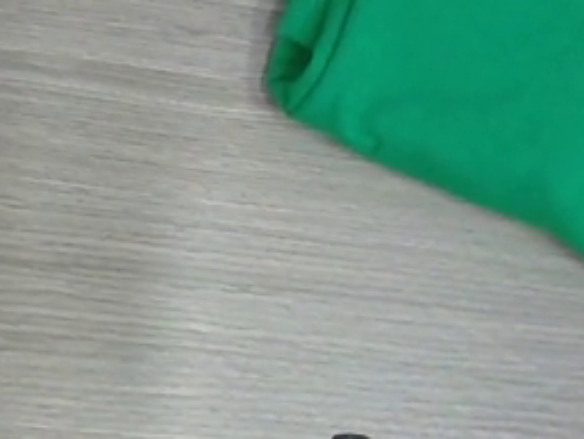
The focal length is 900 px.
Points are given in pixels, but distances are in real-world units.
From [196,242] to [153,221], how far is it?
0.02 m

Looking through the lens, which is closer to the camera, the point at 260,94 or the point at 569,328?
the point at 260,94

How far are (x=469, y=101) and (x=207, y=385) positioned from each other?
0.451ft

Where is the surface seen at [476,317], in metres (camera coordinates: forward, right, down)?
(0.344, 0.067, 0.037)

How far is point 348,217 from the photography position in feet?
1.08

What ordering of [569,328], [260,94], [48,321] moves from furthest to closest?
[569,328], [260,94], [48,321]

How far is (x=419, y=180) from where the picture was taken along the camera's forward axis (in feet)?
1.10

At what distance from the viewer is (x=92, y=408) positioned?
0.30m

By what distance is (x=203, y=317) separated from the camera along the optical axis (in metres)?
0.32

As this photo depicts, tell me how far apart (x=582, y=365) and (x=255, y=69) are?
16.7cm

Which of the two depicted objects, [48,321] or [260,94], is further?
[260,94]

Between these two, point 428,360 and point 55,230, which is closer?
point 55,230

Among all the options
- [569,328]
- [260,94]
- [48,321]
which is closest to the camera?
[48,321]

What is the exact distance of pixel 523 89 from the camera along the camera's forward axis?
345 mm

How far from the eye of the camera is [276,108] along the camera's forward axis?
323mm

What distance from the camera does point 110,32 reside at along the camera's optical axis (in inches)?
12.12

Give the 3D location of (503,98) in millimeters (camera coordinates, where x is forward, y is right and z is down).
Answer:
(343, 74, -42)

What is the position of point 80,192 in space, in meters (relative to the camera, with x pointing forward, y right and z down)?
(0.304, -0.073, -0.010)

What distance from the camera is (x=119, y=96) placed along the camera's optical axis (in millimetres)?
308

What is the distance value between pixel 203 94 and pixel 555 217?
137mm

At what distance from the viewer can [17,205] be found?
29.8 centimetres

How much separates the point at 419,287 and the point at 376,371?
35mm

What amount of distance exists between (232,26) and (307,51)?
0.089 ft
